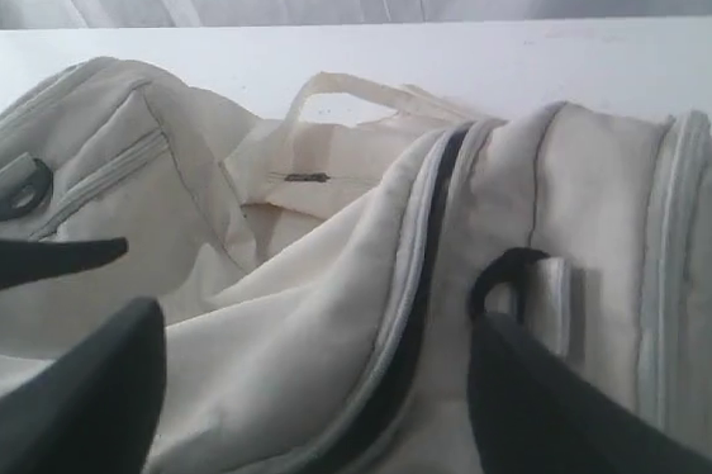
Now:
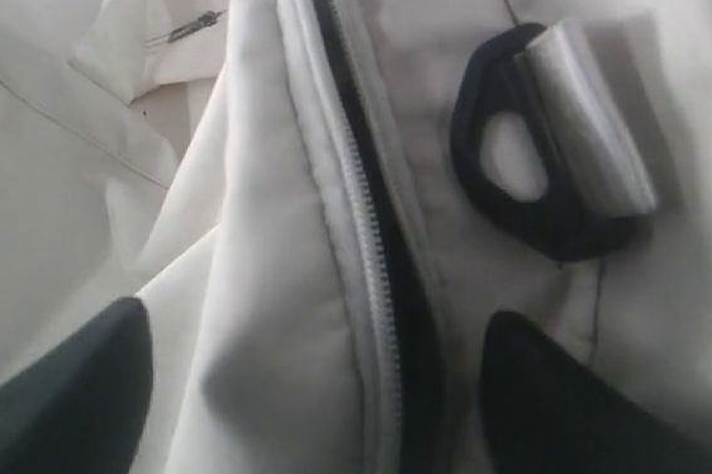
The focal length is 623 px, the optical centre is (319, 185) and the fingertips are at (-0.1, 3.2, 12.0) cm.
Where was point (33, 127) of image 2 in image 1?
[175, 191]
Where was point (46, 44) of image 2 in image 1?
[207, 146]
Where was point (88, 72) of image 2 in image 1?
[226, 175]
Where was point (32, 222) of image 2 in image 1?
[146, 250]
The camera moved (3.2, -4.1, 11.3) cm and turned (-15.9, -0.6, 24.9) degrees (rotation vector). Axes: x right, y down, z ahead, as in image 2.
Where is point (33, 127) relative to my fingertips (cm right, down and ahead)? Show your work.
Same point in image 1: (175, 191)
Lens distortion: small
Without the rotation = (175, 191) rotated by (15.9, 0.6, -24.9) degrees = (157, 81)
Parallax in x = 157 − 33 = 124 px
Pixels from centre = 157 − 319 = -162 px
Depth = (focal length × move right − pixels from centre × move ahead) ÷ parallax = (623 × 3.2 − (-162) × 11.3) ÷ 124 = (1993.6 − (-1830.6)) ÷ 124 = 3824.2 ÷ 124 = 30.8 cm
Right of the camera = (x − centre x) × depth ÷ focal length = (33 − 319) × 30.8 ÷ 623 = -14.1 cm
Down from the camera = (y − centre y) × depth ÷ focal length = (127 − 185) × 30.8 ÷ 623 = -2.9 cm
From the fingertips = (right, down, depth) − fingertips = (-14.1, -2.9, 30.8) − (-0.1, 3.2, 12.0) = (-14.0, -6.1, 18.8) cm
Between the fingers? no
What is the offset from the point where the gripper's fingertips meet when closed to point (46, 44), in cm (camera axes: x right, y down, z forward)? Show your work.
Same point in image 1: (207, 146)
Lens distortion: small
Without the rotation = (207, 146) rotated by (15.9, 0.6, -24.9) degrees = (164, 24)
Parallax in x = 164 − 46 = 118 px
Pixels from centre = 164 − 319 = -155 px
Depth = (focal length × move right − pixels from centre × move ahead) ÷ parallax = (623 × 3.2 − (-155) × 11.3) ÷ 118 = (1993.6 − (-1751.5)) ÷ 118 = 3745.1 ÷ 118 = 31.7 cm
Right of the camera = (x − centre x) × depth ÷ focal length = (46 − 319) × 31.7 ÷ 623 = -13.9 cm
Down from the camera = (y − centre y) × depth ÷ focal length = (44 − 185) × 31.7 ÷ 623 = -7.2 cm
From the fingertips = (right, down, depth) − fingertips = (-13.9, -7.2, 31.7) − (-0.1, 3.2, 12.0) = (-13.8, -10.4, 19.7) cm
Between the fingers? no
